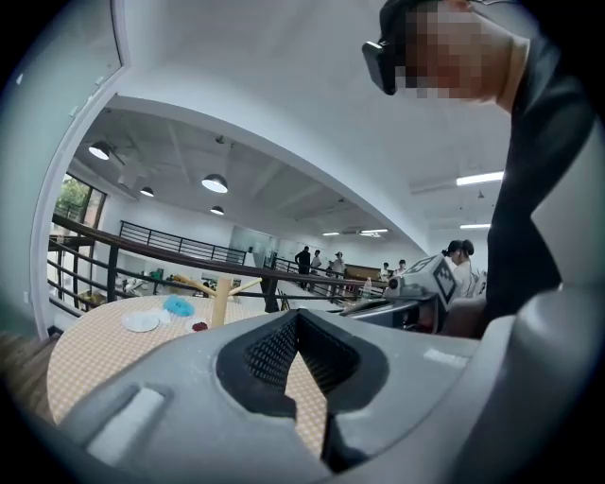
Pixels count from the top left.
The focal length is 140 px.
1. When you look at this picture and think about how far things are from the camera, which would you say is nearer, the spot at pixel 177,308 or the spot at pixel 374,212? Format: JSON
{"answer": "spot at pixel 177,308"}
2. Which object has the greater depth, the spot at pixel 352,115 or the spot at pixel 188,136? Format: JSON
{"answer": "spot at pixel 188,136"}
3. Would you say the spot at pixel 239,169 or the spot at pixel 254,144 is farther from the camera? Format: JSON
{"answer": "spot at pixel 239,169"}
4. How far is the spot at pixel 352,115 from the spot at pixel 188,136? Give it in feet. Format: JSON
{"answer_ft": 12.3}
5. How far does the camera sit from the spot at pixel 280,115? Give it in feet. Format: JSON
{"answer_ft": 4.1}
